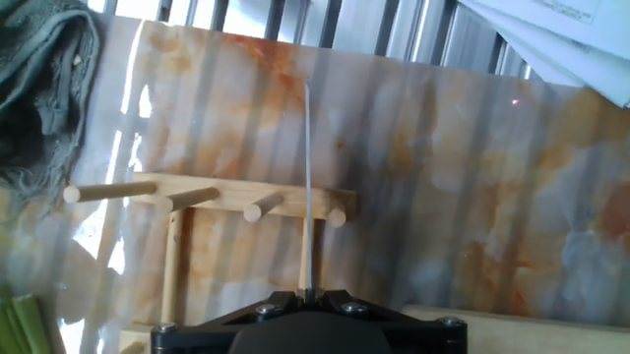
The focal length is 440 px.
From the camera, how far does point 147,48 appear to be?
325 millimetres

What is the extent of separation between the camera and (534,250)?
314 mm

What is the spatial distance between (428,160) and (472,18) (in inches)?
4.12

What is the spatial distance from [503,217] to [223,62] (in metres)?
0.23

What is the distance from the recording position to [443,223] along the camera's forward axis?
31.7 cm

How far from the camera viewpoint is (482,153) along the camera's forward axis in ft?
1.03

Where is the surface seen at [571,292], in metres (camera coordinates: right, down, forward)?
(0.178, 0.084, 0.313)

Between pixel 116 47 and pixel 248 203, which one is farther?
pixel 116 47

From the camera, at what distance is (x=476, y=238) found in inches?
12.42

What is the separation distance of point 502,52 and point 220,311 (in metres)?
0.27

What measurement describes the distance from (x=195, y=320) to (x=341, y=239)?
122 mm

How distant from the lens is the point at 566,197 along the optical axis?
0.31 m

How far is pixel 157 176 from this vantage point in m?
0.31

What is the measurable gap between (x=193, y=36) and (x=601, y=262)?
330 millimetres

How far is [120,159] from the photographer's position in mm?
327

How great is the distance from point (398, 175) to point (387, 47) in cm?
9.2

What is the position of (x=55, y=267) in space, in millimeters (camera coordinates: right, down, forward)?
(-194, 70, 330)

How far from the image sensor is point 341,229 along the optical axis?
320mm

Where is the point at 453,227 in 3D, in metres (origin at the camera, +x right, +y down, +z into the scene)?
(0.096, 0.039, 0.316)
